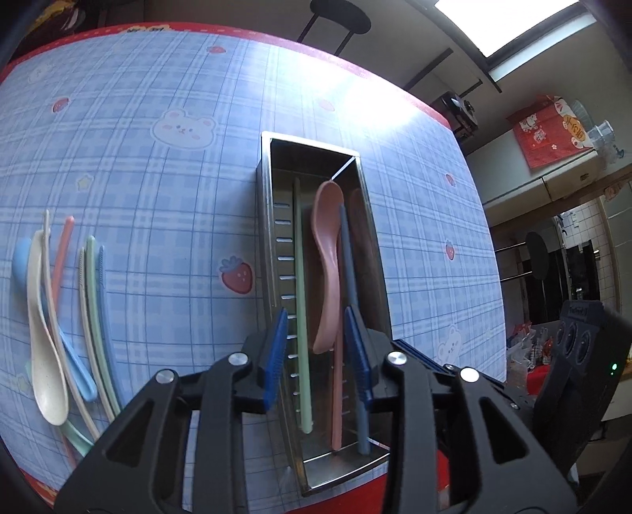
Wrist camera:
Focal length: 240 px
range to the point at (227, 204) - 19.2 cm
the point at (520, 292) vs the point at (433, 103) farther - The point at (520, 292)
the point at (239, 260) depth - 18.5 cm
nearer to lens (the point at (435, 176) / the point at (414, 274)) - The point at (414, 274)
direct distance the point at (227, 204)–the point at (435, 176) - 34.5 cm
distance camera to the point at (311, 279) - 20.8 cm
